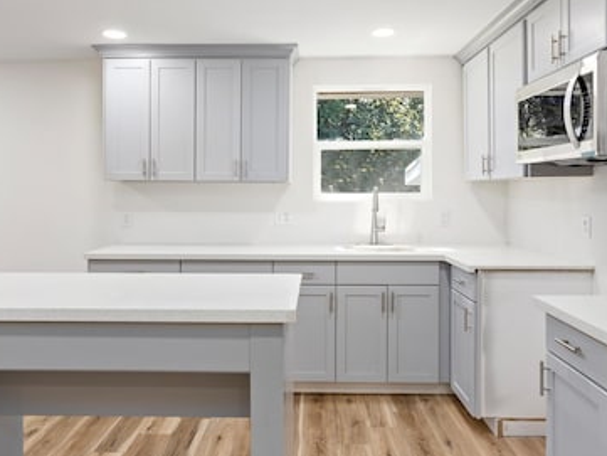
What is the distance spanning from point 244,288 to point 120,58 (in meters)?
2.58

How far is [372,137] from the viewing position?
168 inches

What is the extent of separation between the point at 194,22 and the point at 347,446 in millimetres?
2450

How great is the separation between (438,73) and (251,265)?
1936 mm

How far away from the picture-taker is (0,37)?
366 cm

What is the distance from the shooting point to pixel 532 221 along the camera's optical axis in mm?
3748

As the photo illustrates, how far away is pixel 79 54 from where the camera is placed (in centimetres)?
409

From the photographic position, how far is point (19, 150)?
4294mm

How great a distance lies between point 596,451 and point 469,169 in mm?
2445

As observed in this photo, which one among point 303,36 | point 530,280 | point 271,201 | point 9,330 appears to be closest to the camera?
point 9,330

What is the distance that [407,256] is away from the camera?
356 cm

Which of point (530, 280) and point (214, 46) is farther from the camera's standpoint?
point (214, 46)

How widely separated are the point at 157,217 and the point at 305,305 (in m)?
1.37

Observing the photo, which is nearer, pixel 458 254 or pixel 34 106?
pixel 458 254

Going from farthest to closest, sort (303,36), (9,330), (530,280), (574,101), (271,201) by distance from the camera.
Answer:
(271,201)
(303,36)
(530,280)
(574,101)
(9,330)

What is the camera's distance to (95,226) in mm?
4291

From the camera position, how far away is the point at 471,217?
13.8 ft

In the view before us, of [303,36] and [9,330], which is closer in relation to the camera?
[9,330]

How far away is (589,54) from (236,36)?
82.2 inches

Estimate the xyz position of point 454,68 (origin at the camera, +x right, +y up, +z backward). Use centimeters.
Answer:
(108, 115, -416)

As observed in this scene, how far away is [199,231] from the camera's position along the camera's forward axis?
13.9 ft

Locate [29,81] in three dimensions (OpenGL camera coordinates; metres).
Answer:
(-2.03, 1.08, -4.27)

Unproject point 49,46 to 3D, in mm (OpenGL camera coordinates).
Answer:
(-1705, 1221, -3870)
